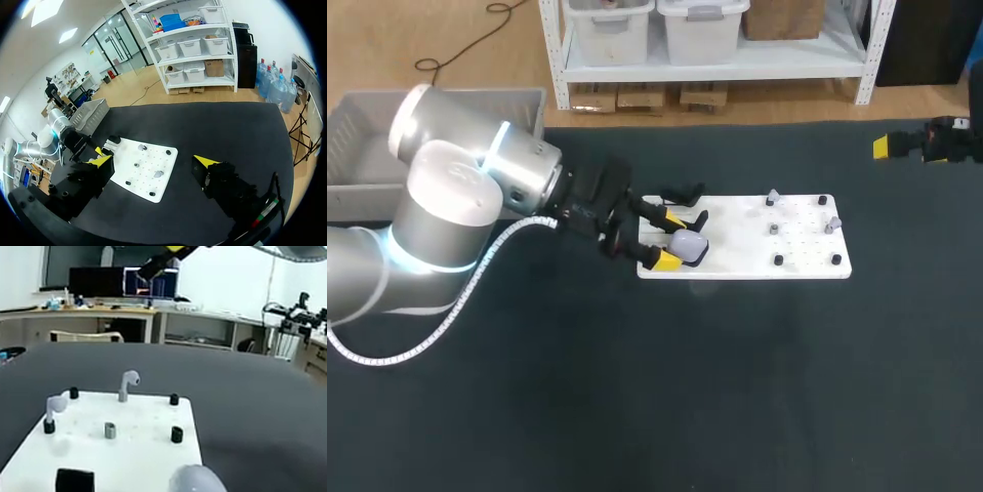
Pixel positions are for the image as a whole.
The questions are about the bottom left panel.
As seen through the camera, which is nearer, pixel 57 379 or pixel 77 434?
pixel 77 434

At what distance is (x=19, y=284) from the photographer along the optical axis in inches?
104.76

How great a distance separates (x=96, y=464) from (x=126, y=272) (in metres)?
2.524

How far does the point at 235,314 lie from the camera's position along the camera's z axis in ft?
8.207

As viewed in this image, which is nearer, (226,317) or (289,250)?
(289,250)

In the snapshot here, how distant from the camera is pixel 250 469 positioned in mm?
207

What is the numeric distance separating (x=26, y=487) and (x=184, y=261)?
2720mm

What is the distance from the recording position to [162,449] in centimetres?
21.7

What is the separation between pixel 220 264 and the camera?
2.559 metres

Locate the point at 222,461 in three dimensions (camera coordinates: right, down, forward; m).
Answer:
(0.051, 0.079, 0.217)

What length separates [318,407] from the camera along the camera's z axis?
0.368 metres

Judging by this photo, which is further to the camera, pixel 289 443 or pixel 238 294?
pixel 238 294

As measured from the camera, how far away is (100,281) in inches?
97.13

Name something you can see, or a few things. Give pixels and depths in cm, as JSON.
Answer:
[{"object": "board", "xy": [119, 452], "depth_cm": 21.0}]

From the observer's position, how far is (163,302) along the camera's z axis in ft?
8.072

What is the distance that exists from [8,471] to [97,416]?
4.47 inches

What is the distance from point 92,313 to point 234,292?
140.8 cm

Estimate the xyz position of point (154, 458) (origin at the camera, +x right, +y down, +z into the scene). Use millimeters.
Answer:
(-8, 71, 204)
